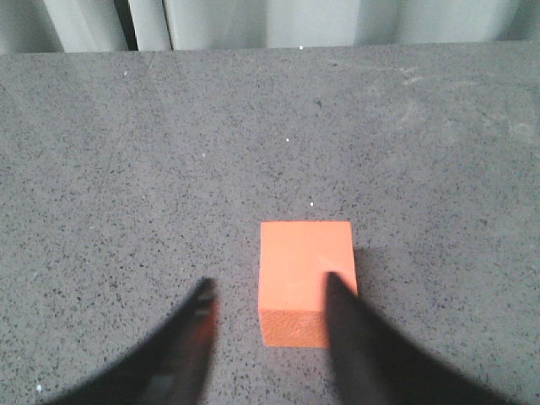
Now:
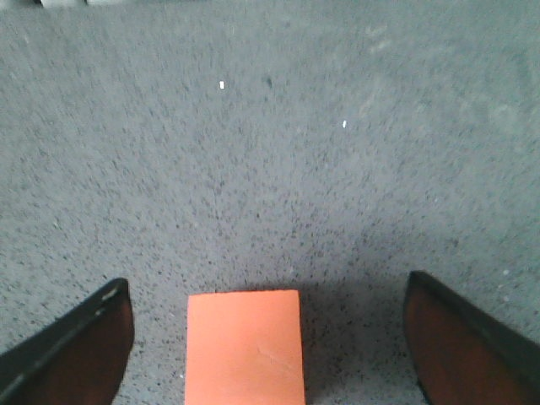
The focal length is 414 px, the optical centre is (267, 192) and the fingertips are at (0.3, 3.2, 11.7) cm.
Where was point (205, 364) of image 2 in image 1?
[275, 268]
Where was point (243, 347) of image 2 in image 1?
[306, 257]
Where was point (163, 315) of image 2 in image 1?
[230, 266]
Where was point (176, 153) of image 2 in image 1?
[243, 152]
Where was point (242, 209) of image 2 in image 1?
[297, 192]
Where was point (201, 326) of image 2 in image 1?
[271, 243]
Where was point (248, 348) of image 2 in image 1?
[310, 259]
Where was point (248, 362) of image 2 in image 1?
[310, 268]
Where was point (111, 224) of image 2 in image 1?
[189, 199]
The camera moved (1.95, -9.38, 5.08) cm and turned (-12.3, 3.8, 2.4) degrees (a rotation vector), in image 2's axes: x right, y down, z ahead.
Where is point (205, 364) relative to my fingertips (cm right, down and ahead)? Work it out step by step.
Same point in image 1: (275, 268)
Lens distortion: small
Without the rotation = (275, 268) rotated by (12.3, -3.8, -2.4) degrees = (249, 178)
Parallax in y = 178 - 364 = -186 px
Pixels from centre = 178 - 192 = -14 px
Depth = (focal length × move down - pixels from centre × move ahead) / parallax = (414 × (-9.38) - (-14) × 5.08) / (-186) = (-3883.32 - (-71.12)) / (-186) = -3812.2 / (-186) = 20.5 cm
Right of the camera = (x - centre x) × depth / focal length = (205 - 267) × 20.5 / 414 = -3.1 cm
Down from the camera = (y - centre y) × depth / focal length = (364 - 192) × 20.5 / 414 = 8.5 cm
From the fingertips = (right, down, depth) - fingertips = (-3.1, 8.5, 20.5) - (0.3, 3.2, 11.7) = (-3.4, 5.3, 8.8) cm
Between the fingers? no
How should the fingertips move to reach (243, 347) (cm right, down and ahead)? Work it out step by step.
Same point in image 1: (306, 257)
Lens distortion: small
Without the rotation = (306, 257) rotated by (12.3, -3.8, -2.4) degrees = (279, 166)
Parallax in y = 166 - 347 = -181 px
Pixels from centre = 166 - 192 = -26 px
Depth = (focal length × move down - pixels from centre × move ahead) / parallax = (414 × (-9.38) - (-26) × 5.08) / (-181) = (-3883.32 - (-132.08)) / (-181) = -3751.24 / (-181) = 20.7 cm
Right of the camera = (x - centre x) × depth / focal length = (243 - 267) × 20.7 / 414 = -1.2 cm
Down from the camera = (y - centre y) × depth / focal length = (347 - 192) × 20.7 / 414 = 7.8 cm
From the fingertips = (right, down, depth) - fingertips = (-1.2, 7.8, 20.7) - (0.3, 3.2, 11.7) = (-1.5, 4.6, 9.0) cm
Between the fingers? no
